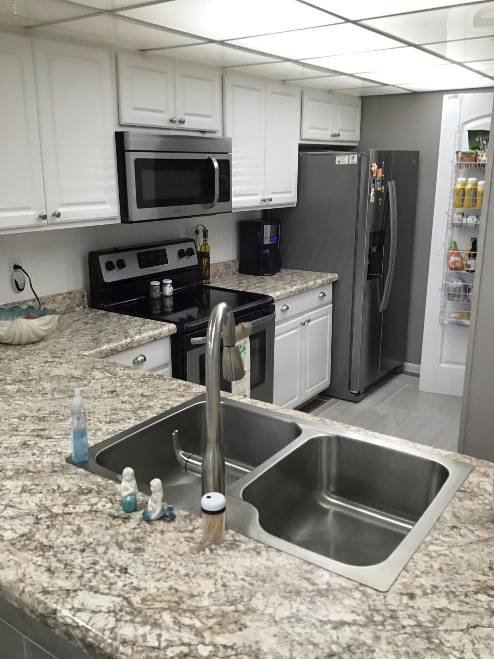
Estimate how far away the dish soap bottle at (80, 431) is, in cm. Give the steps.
Endpoints: (78, 389), (80, 464)
Actual size ~ 18.8 cm
Size in the image = sqrt((80 - 78)**2 + (464 - 389)**2) = 75 px
Focal length ~ 590 px
Depth = focal length * actual size / size in the image = 590 * 18.8 / 75 = 147.9 cm
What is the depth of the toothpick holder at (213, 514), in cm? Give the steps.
Endpoints: (213, 492), (213, 543)
Actual size ~ 10.0 cm
Size in the image = 543 - 492 = 51 px
Depth = focal length * actual size / size in the image = 590 * 10.0 / 51 = 115.7 cm
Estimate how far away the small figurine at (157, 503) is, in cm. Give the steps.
Endpoints: (157, 478), (157, 520)
Actual size ~ 8.8 cm
Size in the image = 520 - 478 = 42 px
Depth = focal length * actual size / size in the image = 590 * 8.8 / 42 = 123.6 cm
